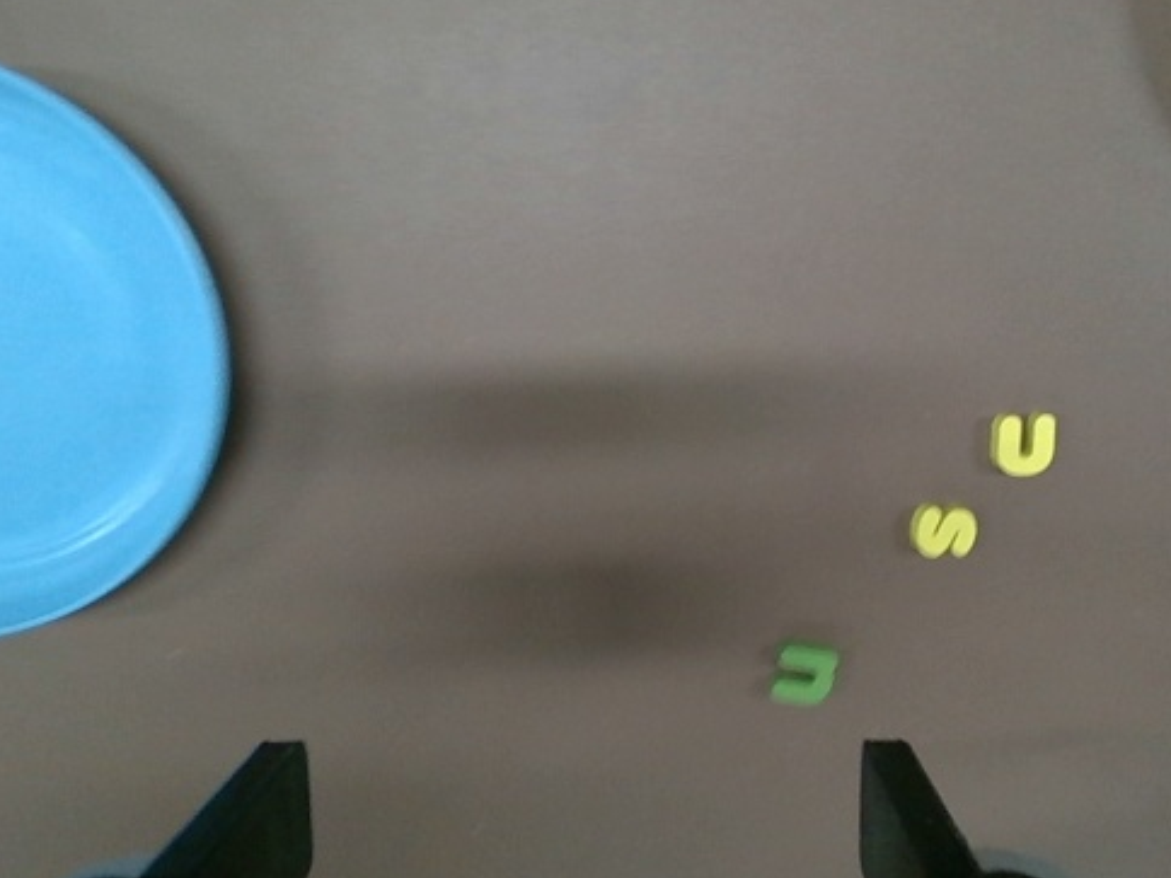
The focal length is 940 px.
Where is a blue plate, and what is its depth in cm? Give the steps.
Position in the image: (44, 320)
Opposite edges: (47, 90), (47, 620)
Size in pixels = 620 - 90 = 530 px
Real size ≈ 18.0 cm
Depth = focal length * real size / size in pixels = 940 * 18.0 / 530 = 31.9 cm
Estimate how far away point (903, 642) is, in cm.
38.7
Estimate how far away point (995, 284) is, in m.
0.364
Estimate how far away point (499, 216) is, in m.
0.340
